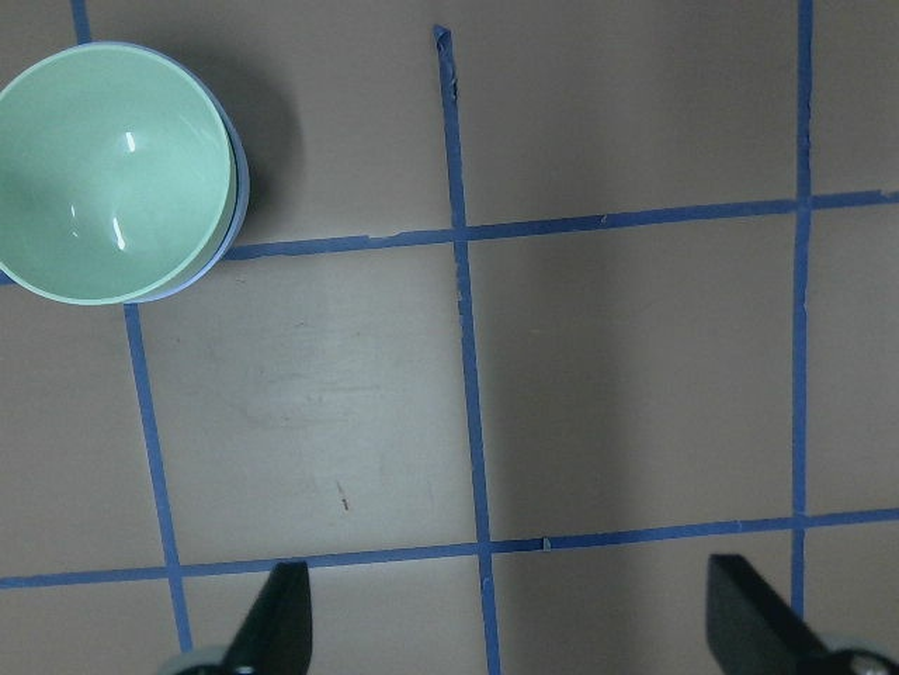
Find the depth of the bowl seen at x=122, y=190.
[A] 44.4 cm
[B] 29.1 cm
A
How do I reposition the tool tip sideways and up or down so it's aimed at the bowl seen at x=122, y=190?
[A] right 24.0 cm, down 12.6 cm
[B] right 24.0 cm, up 12.6 cm
[C] left 24.0 cm, down 12.6 cm
[D] left 24.0 cm, up 12.6 cm
D
